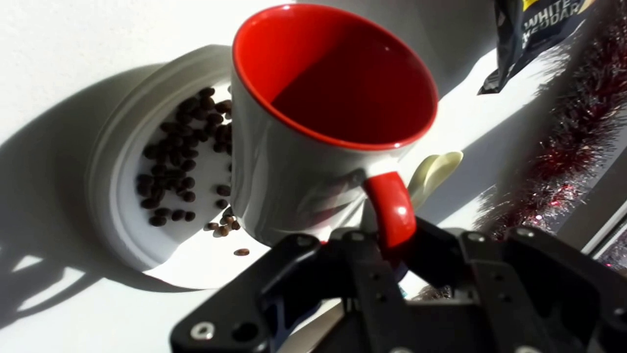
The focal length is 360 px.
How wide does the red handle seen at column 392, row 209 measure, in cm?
1.4 cm
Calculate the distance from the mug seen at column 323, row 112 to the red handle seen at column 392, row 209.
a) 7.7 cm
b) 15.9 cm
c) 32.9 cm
a
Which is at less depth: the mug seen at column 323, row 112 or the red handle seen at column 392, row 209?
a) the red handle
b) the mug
a
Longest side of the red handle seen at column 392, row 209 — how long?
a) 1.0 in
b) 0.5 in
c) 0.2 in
a
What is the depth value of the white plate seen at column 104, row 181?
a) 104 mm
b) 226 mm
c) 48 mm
b
